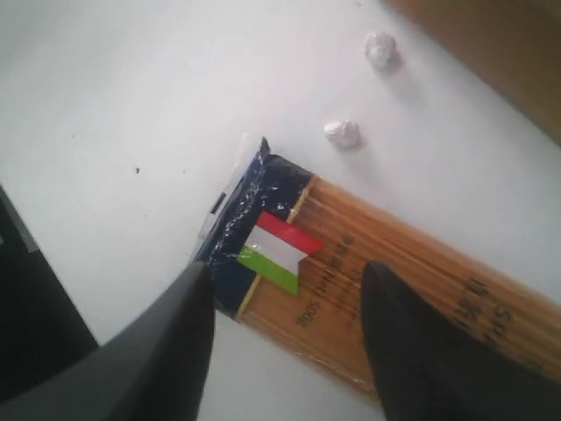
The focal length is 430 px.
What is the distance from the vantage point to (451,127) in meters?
0.249

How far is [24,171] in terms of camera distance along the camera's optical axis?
276 mm

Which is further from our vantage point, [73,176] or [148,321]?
[73,176]

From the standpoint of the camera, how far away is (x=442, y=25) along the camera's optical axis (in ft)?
0.748

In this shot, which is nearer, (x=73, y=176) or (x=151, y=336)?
(x=151, y=336)

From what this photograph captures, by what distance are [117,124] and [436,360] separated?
0.248 metres

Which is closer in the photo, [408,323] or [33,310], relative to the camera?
[408,323]

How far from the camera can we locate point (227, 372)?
0.774ft

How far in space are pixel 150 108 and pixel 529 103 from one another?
0.214 meters

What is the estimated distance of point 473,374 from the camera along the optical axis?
7.0cm

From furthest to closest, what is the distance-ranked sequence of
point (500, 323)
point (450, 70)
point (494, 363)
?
point (450, 70) > point (500, 323) > point (494, 363)

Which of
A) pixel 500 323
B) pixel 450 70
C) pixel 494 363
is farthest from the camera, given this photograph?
pixel 450 70

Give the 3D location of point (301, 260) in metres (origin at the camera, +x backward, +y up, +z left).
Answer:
(-0.219, -0.035, -0.011)

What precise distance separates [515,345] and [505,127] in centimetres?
11.6

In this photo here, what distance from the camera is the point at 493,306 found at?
0.690ft

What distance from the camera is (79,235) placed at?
0.263 m

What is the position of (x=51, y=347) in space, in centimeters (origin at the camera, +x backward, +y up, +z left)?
(-26.2, -9.4, 13.7)

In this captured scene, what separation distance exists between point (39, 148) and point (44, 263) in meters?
0.073

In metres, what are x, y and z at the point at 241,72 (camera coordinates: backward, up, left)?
(-0.271, 0.075, 0.024)

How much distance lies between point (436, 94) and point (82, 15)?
9.31 inches

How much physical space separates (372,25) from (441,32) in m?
0.048

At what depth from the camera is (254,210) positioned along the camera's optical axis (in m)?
0.230

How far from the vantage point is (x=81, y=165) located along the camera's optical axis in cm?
27.2
